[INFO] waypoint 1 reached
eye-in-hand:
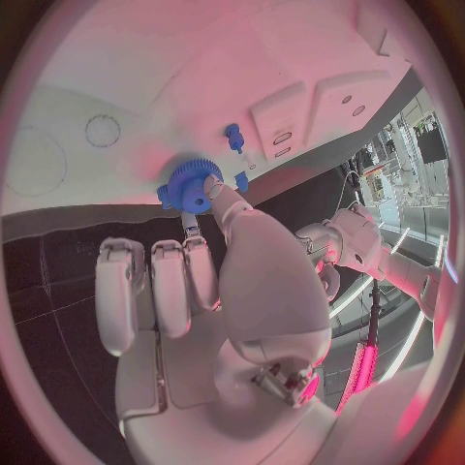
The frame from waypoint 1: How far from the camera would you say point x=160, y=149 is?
approx. 0.093 m
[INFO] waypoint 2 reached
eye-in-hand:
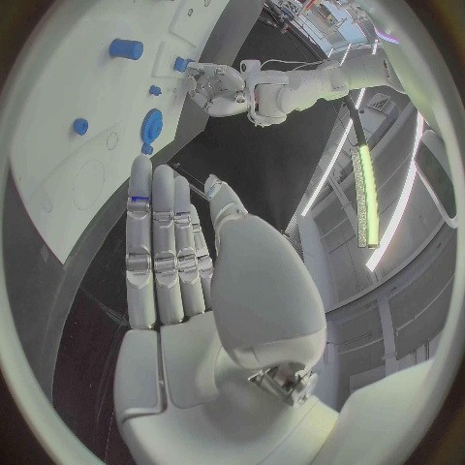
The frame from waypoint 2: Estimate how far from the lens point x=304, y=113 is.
approx. 0.887 m
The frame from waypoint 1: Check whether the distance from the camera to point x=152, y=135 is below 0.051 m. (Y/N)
N
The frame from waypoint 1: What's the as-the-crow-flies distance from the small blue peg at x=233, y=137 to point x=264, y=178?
approx. 0.204 m
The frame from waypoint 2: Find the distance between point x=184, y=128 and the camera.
approx. 0.417 m
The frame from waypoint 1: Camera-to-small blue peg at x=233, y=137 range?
approx. 0.105 m
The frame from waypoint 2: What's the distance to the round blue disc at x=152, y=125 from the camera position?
approx. 0.198 m
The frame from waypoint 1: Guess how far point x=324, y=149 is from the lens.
approx. 0.221 m
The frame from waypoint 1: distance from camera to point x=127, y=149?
approx. 0.073 m
